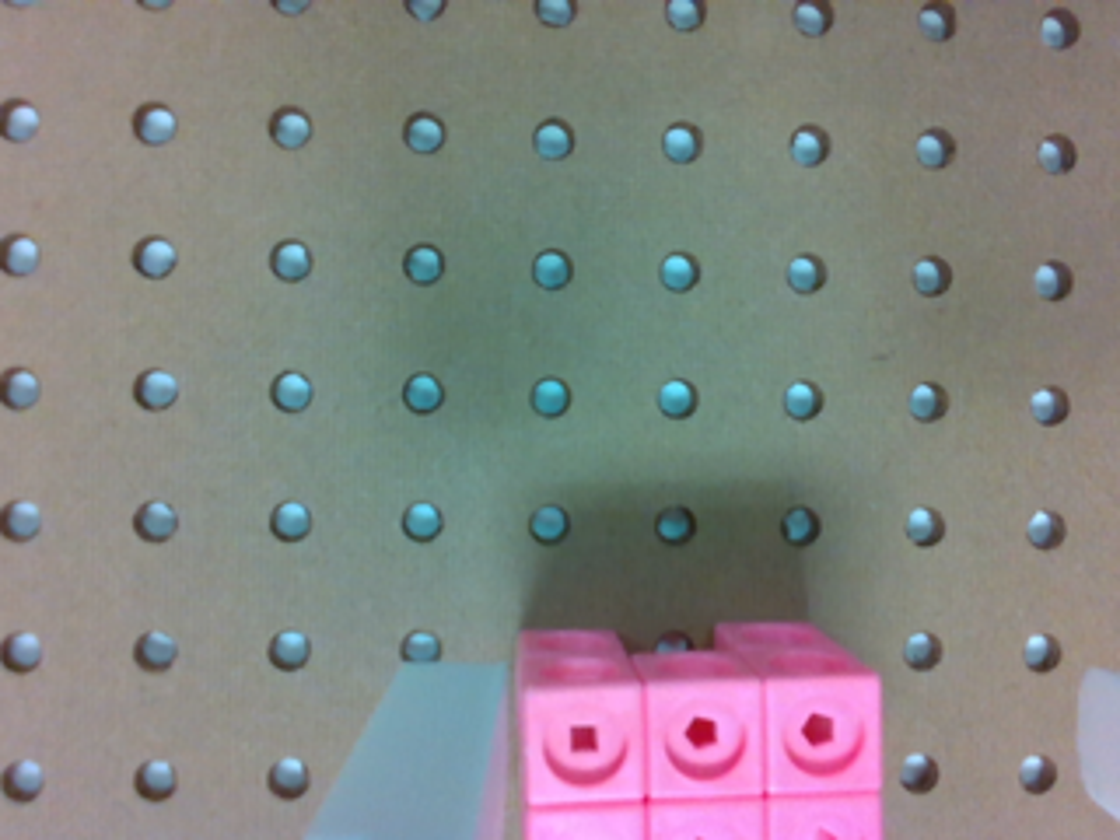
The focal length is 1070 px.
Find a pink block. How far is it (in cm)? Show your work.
Pixel: (705, 750)
Edges: (697, 651), (704, 795)
Size in pixels = √((704 − 697)² + (795 − 651)²) = 144 px
True size ≈ 2.5 cm
Depth = focal length × true size / size in pixels = 1070 × 2.5 / 144 = 18.6 cm
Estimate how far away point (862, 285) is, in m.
0.216
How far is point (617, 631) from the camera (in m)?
0.215
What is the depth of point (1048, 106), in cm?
21.8
